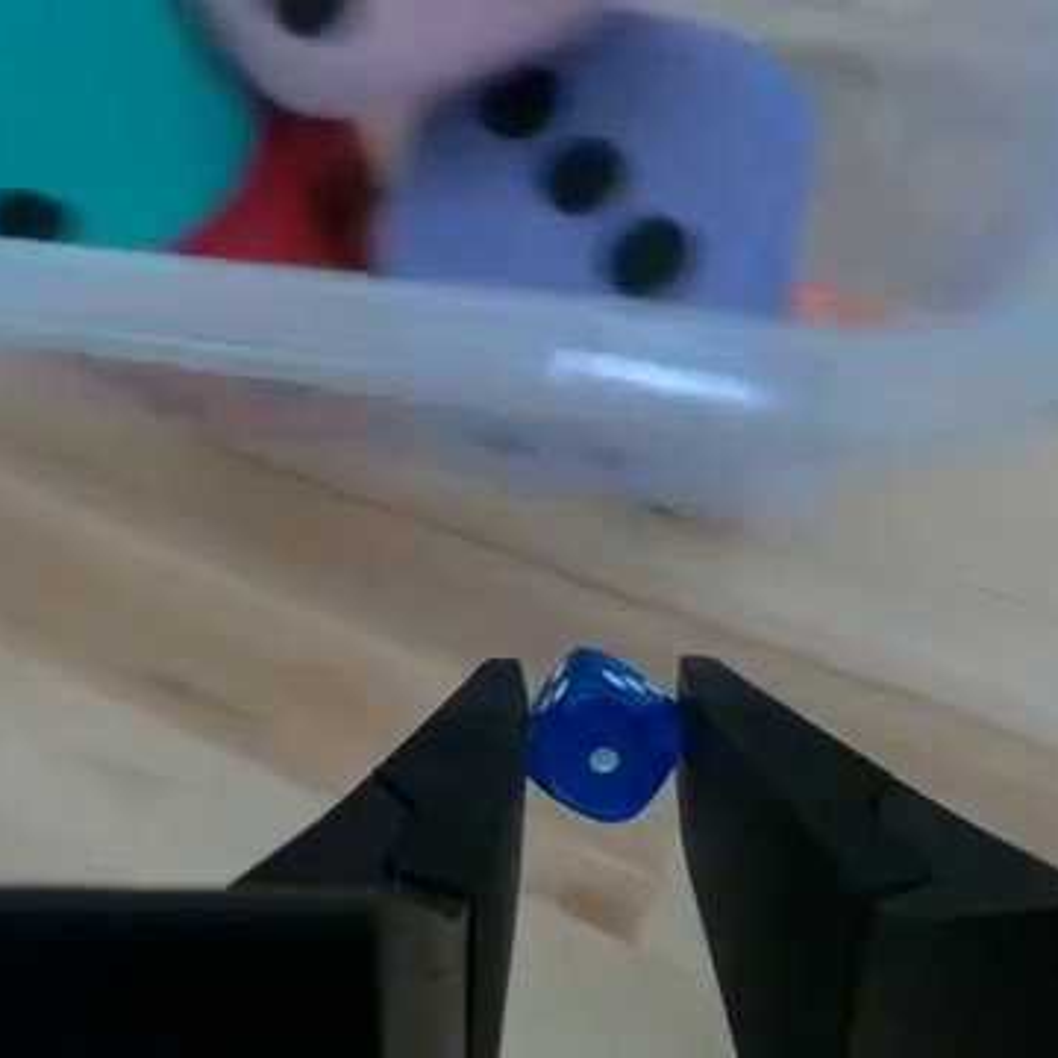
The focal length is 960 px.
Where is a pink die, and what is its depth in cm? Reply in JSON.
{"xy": [348, 57], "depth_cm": 16.0}
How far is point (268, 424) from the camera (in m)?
0.278
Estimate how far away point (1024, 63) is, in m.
0.255
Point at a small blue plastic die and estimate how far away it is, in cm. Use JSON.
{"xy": [603, 730], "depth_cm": 10.1}
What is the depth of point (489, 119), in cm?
18.8
